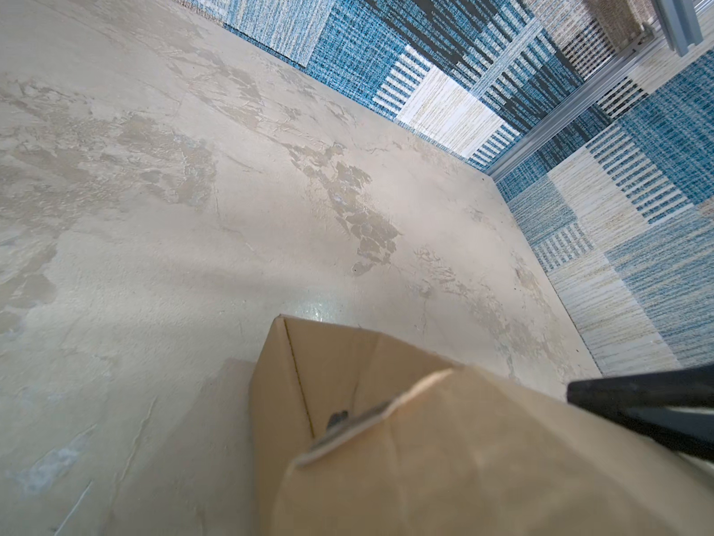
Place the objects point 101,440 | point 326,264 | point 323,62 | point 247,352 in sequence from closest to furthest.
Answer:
point 101,440, point 247,352, point 326,264, point 323,62

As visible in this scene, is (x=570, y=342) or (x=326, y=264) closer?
(x=326, y=264)

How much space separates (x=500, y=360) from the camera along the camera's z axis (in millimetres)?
394

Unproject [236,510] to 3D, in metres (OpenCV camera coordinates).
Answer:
(-0.066, 0.125, 0.166)

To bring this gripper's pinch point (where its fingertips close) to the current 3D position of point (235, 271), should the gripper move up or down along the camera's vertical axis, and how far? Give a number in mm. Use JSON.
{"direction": "up", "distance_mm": 46}

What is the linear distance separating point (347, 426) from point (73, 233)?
0.208m

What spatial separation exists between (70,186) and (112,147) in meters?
0.046

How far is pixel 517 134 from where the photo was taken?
74.2 cm

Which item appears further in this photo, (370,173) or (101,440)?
(370,173)

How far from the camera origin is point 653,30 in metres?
0.574

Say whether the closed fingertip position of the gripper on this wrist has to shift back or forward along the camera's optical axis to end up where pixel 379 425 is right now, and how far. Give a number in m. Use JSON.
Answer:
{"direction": "back", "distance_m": 0.021}

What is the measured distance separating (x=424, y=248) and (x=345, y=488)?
0.372 metres

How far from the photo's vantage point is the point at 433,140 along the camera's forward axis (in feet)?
2.279

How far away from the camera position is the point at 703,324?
20.23 inches

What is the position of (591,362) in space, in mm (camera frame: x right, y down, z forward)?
(436, 162, 575)

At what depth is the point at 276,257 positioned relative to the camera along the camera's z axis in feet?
0.860

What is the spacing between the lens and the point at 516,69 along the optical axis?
1.965 feet

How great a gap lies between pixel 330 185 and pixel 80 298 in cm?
25.6

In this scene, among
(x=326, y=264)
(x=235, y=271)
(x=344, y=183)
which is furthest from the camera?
(x=344, y=183)

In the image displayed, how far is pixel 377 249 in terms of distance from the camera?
35.4cm

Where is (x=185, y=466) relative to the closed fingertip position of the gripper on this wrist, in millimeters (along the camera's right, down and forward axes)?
(-89, 52, 66)

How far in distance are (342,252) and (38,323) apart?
226 mm

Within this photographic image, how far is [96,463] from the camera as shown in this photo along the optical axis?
14.3 cm

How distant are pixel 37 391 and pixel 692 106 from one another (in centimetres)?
91.6

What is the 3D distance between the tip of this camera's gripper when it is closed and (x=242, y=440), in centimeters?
12.0

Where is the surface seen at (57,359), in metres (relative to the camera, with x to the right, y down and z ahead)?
(-0.155, 0.044, 0.151)

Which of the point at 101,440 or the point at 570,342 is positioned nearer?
the point at 101,440
